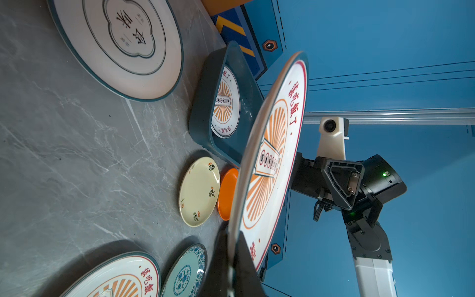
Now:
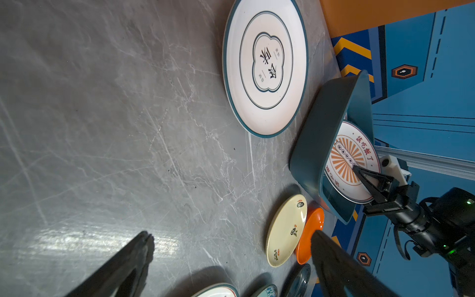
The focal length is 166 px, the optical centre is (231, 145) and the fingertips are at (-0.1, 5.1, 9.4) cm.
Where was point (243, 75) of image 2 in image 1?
[96, 36]
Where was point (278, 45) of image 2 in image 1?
[139, 10]
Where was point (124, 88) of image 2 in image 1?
out of view
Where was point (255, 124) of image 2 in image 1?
[128, 89]
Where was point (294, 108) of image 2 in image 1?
[175, 74]
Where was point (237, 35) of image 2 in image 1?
out of view
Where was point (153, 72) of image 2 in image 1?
out of view
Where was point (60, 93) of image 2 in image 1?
out of view
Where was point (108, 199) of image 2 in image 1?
out of view
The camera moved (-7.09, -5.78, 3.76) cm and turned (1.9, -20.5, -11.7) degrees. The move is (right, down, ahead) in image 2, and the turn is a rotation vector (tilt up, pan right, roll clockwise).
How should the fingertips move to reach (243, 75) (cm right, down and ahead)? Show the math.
Same point in image 1: (96, 36)
Lens distortion: small
Without the rotation = (96, 36) rotated by (-1.9, 20.5, 11.7) degrees = (195, 45)
Disparity in x = 195 - 243 = -48 px
Pixels from centre = 195 - 231 = -36 px
Depth = (focal length * move right - pixels from centre * move ahead) / disparity = (166 * (-7.09) - (-36) * 3.76) / (-48) = (-1176.94 - (-135.36)) / (-48) = -1041.58 / (-48) = 21.7 cm
Right of the camera ~ 1.6 cm
Down from the camera ~ -8.5 cm
Offset = (right, down, depth) - fingertips = (1.6, -8.5, 21.7) - (-0.1, 5.1, 9.4) = (1.7, -13.6, 12.3) cm
If I closed now, would that point be between the fingertips? no
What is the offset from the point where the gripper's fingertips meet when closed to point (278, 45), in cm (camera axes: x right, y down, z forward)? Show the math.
Same point in image 1: (139, 10)
Lens distortion: small
Without the rotation = (139, 10) rotated by (-1.9, 20.5, 11.7) degrees = (231, 22)
Disparity in x = 231 - 278 = -47 px
Pixels from centre = 231 - 231 = 0 px
Depth = (focal length * move right - pixels from centre * move ahead) / disparity = (166 * (-7.09) - 0 * 3.76) / (-47) = (-1176.94 - 0) / (-47) = -1176.94 / (-47) = 25.0 cm
Right of the camera ~ 7.1 cm
Down from the camera ~ -14.1 cm
Offset = (right, down, depth) - fingertips = (7.1, -14.1, 25.0) - (-0.1, 5.1, 9.4) = (7.2, -19.2, 15.6) cm
If I closed now, would that point be between the fingertips? no
